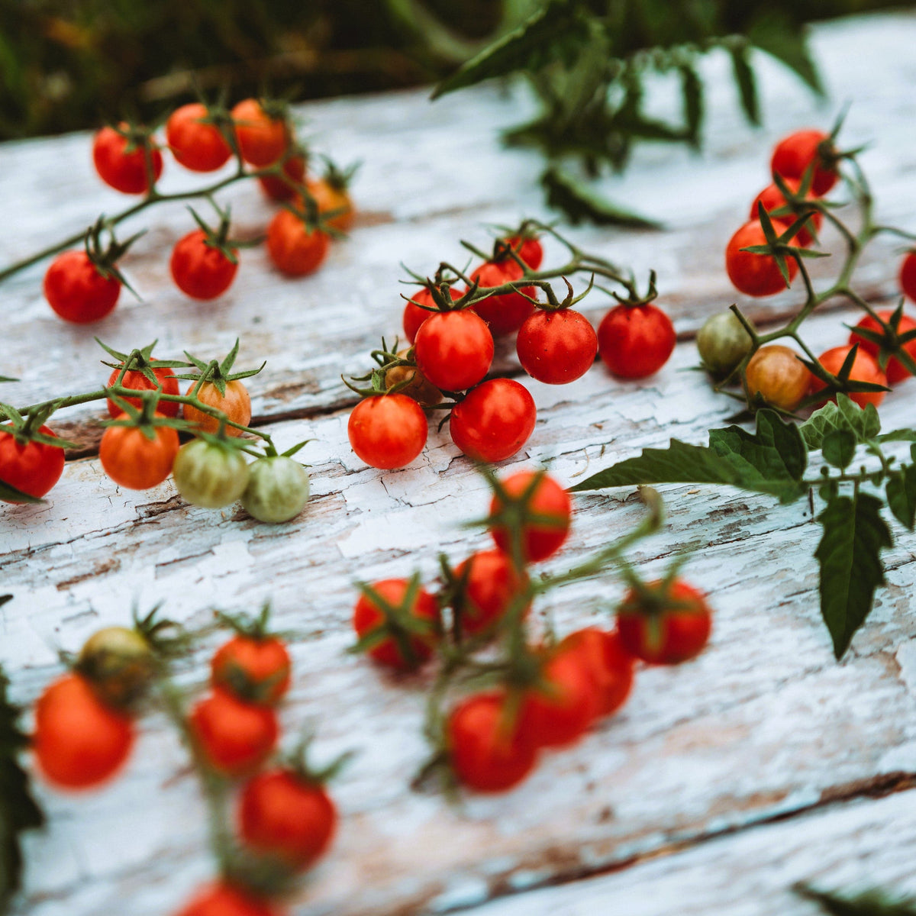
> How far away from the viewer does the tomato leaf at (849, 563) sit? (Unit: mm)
315
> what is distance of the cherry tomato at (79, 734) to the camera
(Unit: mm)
273
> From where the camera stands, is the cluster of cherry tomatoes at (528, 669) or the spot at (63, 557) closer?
cluster of cherry tomatoes at (528, 669)
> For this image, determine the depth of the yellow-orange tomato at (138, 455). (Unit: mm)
322
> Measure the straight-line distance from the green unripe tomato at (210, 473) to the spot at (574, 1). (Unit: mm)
220
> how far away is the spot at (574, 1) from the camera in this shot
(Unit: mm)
419
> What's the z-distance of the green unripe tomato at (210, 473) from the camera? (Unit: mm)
319
